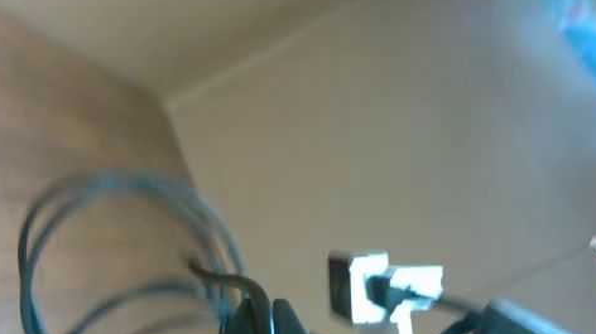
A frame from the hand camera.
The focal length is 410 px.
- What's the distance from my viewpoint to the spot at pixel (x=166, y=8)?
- roughly 0.696 m
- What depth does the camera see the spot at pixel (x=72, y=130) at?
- roughly 0.589 m
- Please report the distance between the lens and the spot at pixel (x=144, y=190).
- roughly 0.709 m
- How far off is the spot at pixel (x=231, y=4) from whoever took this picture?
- roughly 0.767 m
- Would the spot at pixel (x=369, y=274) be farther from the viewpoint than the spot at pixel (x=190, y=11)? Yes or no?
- no
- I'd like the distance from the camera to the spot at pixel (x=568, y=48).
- roughly 0.813 m
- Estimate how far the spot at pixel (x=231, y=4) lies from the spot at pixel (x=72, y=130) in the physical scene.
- roughly 0.374 m
